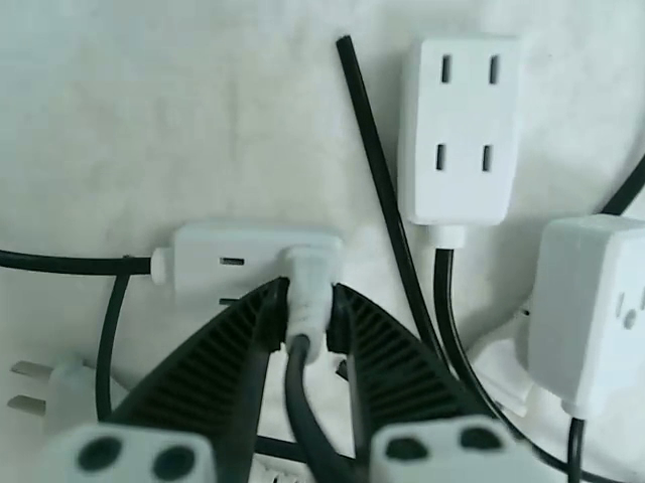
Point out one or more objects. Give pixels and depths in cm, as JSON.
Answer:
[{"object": "white outlet block", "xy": [232, 260], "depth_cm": 14.6}, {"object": "white two-prong plug", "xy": [307, 270], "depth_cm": 13.1}]

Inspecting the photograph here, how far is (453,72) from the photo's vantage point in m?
0.114

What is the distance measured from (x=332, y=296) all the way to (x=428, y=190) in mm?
39

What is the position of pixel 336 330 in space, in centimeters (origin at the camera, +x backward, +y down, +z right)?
(-12.3, 2.6, 0.5)

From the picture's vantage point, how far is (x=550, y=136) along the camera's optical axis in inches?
5.41

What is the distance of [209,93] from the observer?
0.144 metres

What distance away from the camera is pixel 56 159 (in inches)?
5.90

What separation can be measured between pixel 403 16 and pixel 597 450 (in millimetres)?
155

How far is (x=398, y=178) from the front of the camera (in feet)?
0.426

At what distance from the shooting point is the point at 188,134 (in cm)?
14.7

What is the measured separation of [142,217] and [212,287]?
3.3cm

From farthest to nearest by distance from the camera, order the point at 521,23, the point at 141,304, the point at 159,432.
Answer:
the point at 141,304 > the point at 521,23 > the point at 159,432

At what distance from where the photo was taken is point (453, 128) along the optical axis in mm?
117

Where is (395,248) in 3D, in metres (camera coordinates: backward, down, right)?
(-0.143, 0.004, 0.025)

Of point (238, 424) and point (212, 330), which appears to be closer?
point (238, 424)

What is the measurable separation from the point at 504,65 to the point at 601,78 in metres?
0.041

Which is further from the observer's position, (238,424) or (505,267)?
(505,267)

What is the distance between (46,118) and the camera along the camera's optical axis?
14.8cm
